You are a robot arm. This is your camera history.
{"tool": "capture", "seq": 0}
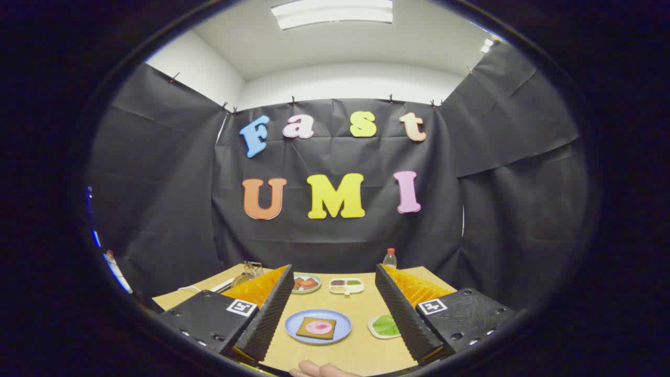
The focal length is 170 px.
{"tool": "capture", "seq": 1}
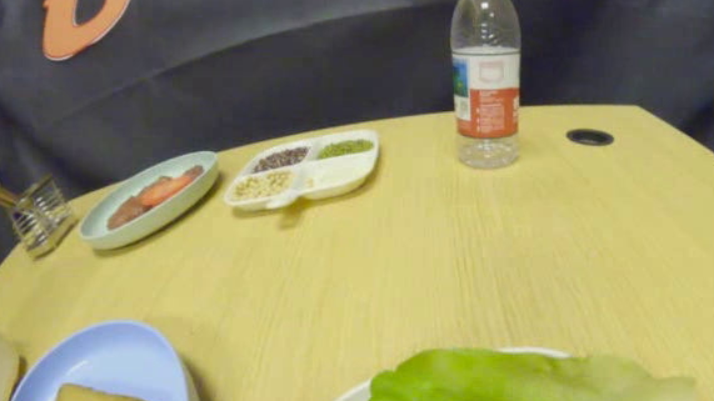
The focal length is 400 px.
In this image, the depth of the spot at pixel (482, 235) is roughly 287 mm.
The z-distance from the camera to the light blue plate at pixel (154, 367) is 206 mm.
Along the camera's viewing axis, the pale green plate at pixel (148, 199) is 472 mm out.
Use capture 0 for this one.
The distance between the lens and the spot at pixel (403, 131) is 1087 mm.
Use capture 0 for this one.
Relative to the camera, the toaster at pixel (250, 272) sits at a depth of 631 mm.
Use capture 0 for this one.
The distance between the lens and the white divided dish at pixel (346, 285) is 671 mm.
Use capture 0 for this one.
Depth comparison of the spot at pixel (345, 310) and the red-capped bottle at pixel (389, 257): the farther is the red-capped bottle at pixel (389, 257).
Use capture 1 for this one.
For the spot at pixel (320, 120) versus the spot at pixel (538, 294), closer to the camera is the spot at pixel (538, 294).
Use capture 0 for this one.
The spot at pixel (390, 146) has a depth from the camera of 1083 mm.
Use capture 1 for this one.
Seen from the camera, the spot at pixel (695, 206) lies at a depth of 259 mm.
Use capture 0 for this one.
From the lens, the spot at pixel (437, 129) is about 1046 mm away.
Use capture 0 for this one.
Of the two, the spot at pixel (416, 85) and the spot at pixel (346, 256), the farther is the spot at pixel (416, 85).
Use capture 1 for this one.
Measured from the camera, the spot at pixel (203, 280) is 313 mm away.
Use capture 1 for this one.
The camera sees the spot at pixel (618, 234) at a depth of 252 mm.
